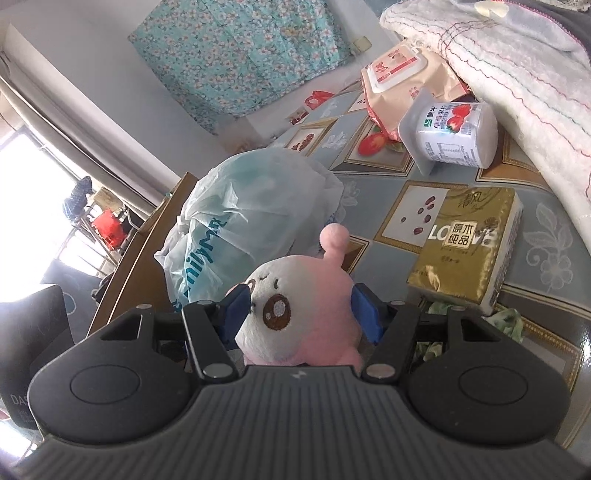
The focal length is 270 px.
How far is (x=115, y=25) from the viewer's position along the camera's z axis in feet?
4.248

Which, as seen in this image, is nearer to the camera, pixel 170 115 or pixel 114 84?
pixel 114 84

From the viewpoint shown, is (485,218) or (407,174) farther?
(407,174)

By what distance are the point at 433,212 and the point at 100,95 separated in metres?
1.874

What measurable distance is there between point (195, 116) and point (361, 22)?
134.8 centimetres

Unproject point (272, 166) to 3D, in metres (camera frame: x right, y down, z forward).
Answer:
(-0.027, -0.059, 0.271)

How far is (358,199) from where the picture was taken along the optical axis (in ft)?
0.915

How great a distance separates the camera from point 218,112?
184.8 centimetres

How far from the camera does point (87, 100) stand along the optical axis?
46.38 inches

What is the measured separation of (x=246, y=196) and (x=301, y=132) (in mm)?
321

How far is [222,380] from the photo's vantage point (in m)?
0.053

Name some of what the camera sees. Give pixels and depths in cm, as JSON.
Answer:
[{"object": "yogurt cup", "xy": [451, 135], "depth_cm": 16.9}, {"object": "gold tissue pack", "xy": [469, 247], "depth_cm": 12.9}]

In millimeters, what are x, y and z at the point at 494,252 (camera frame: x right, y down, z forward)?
(101, 14, 116)

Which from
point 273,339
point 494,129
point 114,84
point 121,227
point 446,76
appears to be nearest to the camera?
point 273,339

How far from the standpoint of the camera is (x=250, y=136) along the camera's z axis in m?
1.982

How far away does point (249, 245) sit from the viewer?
245 millimetres

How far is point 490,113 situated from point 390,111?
124 mm

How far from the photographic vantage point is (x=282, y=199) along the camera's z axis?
257 millimetres
